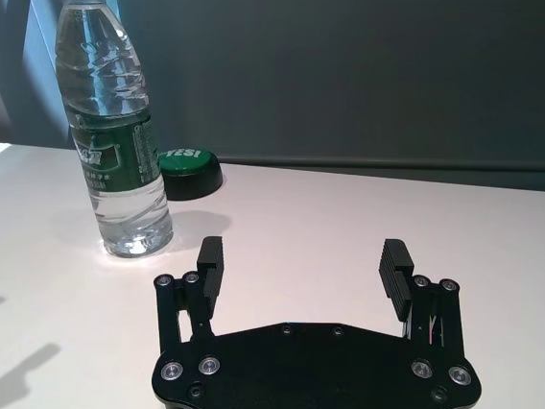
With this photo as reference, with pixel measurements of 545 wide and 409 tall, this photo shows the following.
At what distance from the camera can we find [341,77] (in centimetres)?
92.3

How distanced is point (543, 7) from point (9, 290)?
107.0cm

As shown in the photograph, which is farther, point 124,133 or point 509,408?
point 124,133

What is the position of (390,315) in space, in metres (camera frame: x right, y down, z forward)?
(0.087, 0.081, 0.275)

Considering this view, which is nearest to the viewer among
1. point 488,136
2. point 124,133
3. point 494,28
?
point 124,133

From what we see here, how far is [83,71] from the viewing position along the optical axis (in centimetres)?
25.7

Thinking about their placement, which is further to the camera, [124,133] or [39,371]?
[124,133]

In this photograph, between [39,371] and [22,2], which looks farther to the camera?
[22,2]

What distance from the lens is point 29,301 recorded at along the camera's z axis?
0.291m

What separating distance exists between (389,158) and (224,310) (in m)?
0.616

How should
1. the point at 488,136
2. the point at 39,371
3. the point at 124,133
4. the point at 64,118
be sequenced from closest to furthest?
1. the point at 39,371
2. the point at 124,133
3. the point at 64,118
4. the point at 488,136

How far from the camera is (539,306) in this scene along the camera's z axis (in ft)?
0.922

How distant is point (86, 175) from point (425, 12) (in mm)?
831

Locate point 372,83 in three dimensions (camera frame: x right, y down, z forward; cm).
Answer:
(24.7, -29.9, 92.5)

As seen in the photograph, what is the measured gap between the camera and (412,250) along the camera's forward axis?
0.342 meters

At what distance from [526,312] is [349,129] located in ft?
2.517

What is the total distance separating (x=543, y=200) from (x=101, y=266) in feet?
1.543

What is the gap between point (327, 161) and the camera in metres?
0.806

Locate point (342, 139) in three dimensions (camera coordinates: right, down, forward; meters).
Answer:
(0.186, -0.173, 1.009)

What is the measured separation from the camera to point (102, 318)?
10.84 inches

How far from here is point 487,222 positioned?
0.383 metres

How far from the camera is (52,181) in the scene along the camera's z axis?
46.6cm

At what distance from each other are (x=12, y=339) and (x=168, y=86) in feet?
2.702
